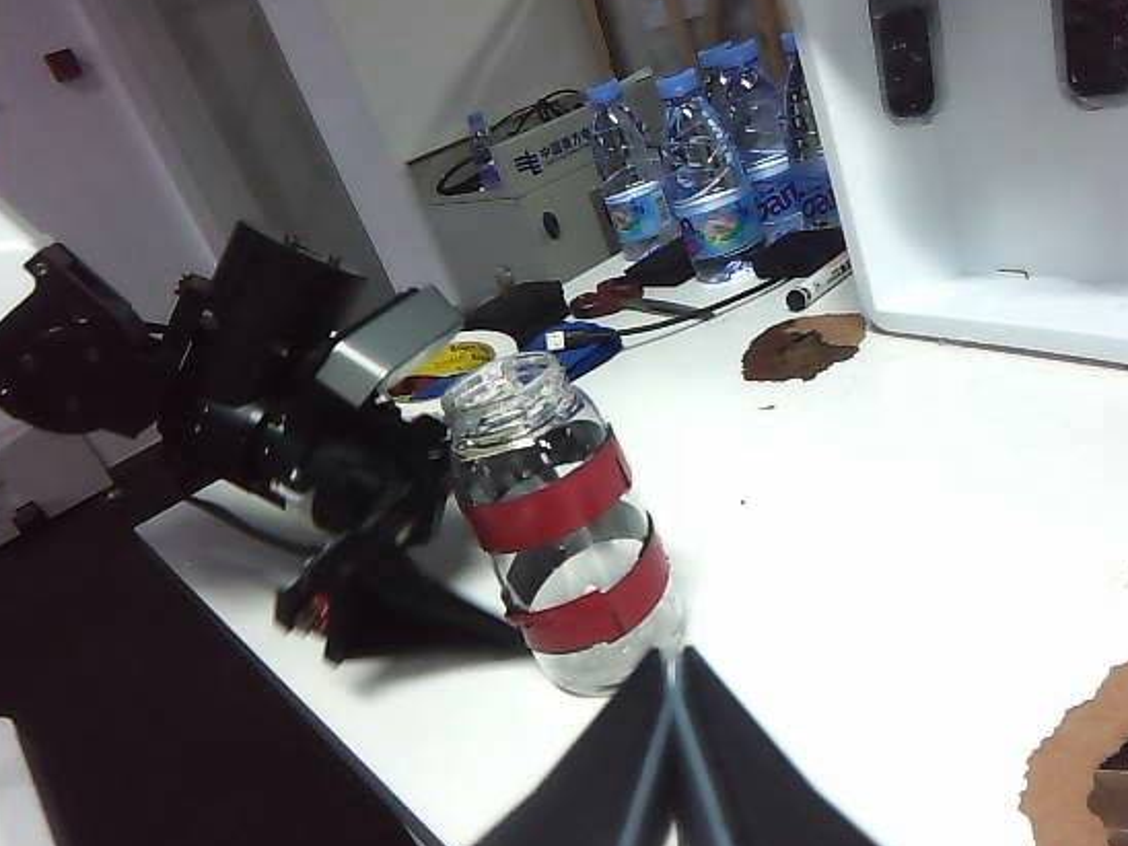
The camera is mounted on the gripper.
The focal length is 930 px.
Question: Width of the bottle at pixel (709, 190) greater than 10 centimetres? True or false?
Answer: false

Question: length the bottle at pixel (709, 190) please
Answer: around 15.9 centimetres

